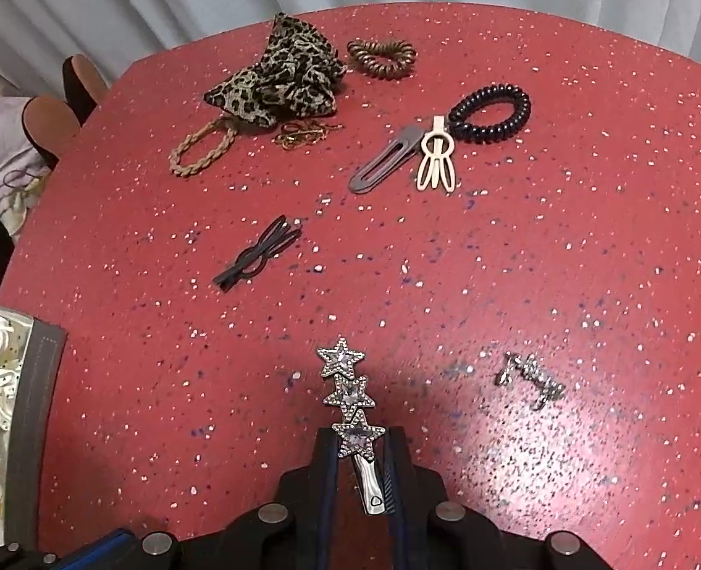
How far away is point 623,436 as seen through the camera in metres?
0.132

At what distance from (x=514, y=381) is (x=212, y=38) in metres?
0.504

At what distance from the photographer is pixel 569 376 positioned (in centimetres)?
15.0

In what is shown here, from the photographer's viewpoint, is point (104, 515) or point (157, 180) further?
point (157, 180)

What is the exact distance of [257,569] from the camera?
0.054 meters

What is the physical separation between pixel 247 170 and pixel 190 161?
2.52 inches

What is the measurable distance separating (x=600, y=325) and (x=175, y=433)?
23.2 cm

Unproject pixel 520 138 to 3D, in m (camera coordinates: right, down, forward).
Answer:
(0.105, -0.096, 0.211)

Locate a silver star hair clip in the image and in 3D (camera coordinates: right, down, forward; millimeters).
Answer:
(350,395), at (0, 39, 131)

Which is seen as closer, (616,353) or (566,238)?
(616,353)

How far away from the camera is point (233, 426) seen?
0.178 metres

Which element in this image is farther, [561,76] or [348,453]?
[561,76]

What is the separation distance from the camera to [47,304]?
265 millimetres

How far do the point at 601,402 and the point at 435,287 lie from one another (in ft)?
0.326

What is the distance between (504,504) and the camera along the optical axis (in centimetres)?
13.5

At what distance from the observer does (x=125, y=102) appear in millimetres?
377

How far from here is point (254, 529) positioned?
0.216 ft

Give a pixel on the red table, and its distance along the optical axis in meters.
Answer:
(614, 231), 0.173 meters

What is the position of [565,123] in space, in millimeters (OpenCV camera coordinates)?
(141, -114, 210)
